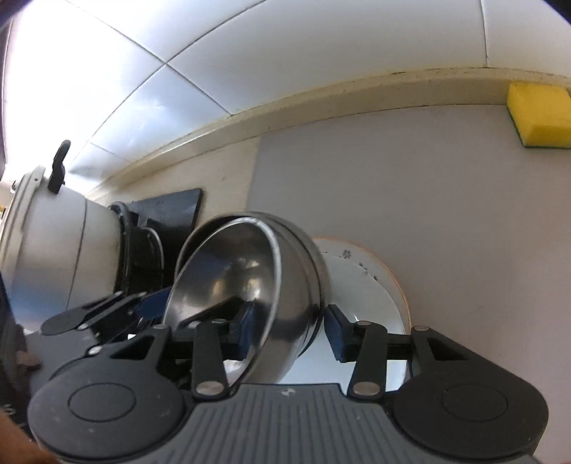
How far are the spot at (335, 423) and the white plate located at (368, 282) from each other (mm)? 169 mm.
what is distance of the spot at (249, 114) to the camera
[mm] 315 mm.
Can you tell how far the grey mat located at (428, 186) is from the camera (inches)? 8 in.
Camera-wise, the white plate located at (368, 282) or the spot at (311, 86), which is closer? The white plate located at (368, 282).
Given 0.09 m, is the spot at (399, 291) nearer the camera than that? Nope.
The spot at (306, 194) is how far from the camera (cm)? 28 cm.
